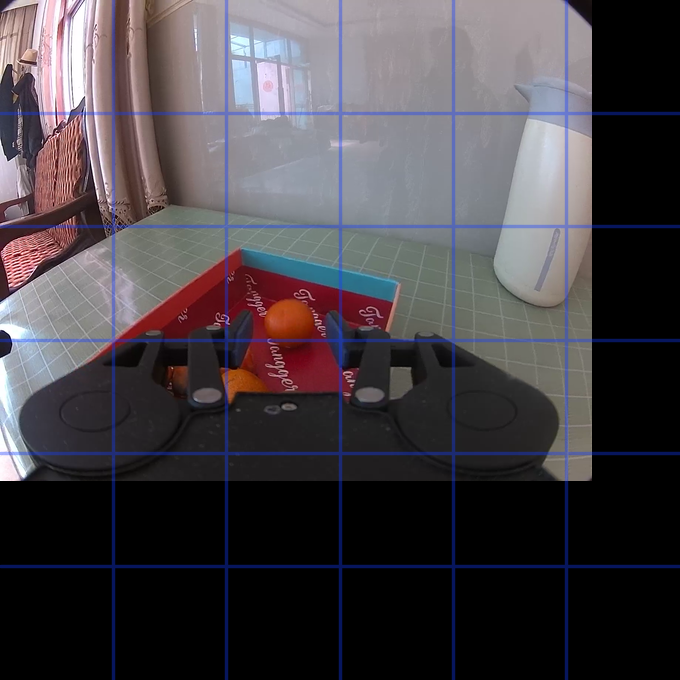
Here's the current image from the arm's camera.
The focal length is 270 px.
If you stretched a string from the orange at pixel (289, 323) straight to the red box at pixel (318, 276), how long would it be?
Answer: Looks like 5.5 cm.
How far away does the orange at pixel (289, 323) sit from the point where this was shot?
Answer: It's 22.2 cm away.
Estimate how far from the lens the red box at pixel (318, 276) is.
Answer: Estimated at 25.4 cm.
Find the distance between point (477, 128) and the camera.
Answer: It's 29.4 cm away.
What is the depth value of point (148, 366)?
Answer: The camera is 6.5 cm from point (148, 366).
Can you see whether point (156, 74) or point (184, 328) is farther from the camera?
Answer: Point (156, 74) is further away.
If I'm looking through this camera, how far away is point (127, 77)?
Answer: I'd estimate 50.1 cm.
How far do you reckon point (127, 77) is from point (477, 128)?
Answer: approx 75.3 cm
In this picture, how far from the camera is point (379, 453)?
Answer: It's 3.9 cm away.
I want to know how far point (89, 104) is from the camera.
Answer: 49.4 cm, roughly.
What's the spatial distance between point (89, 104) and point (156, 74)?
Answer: Somewhere around 19.7 cm.
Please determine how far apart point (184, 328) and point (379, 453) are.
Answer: Straight line: 22.3 cm.
